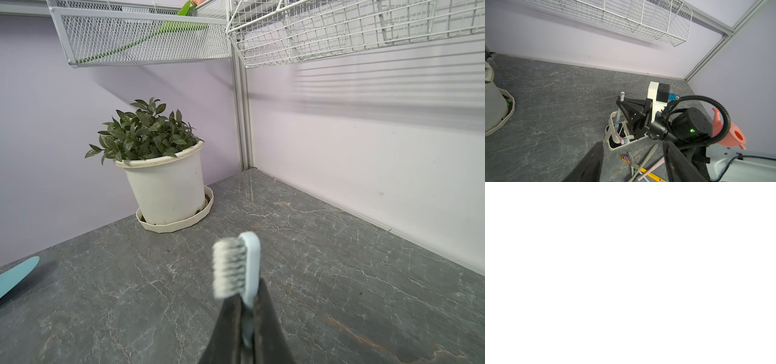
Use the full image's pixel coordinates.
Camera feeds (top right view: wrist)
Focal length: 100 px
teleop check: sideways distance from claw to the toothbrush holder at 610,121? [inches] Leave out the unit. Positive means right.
-2.5
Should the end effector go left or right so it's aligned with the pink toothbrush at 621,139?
left
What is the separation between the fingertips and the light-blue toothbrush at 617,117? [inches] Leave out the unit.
8.5
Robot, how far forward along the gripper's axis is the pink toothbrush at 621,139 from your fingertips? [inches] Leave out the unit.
5.0
